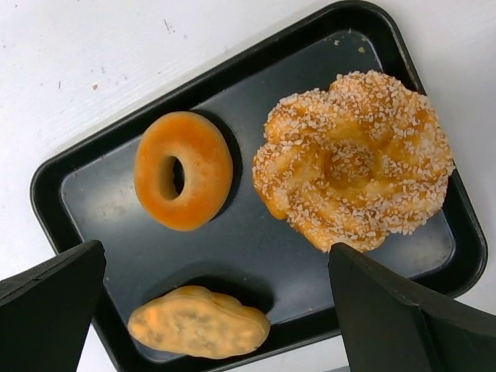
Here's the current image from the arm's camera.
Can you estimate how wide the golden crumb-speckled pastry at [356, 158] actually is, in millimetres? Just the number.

114

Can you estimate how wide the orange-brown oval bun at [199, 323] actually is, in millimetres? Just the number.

63

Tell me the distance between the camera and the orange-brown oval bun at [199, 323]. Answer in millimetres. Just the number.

330

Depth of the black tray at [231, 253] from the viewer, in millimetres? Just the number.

352

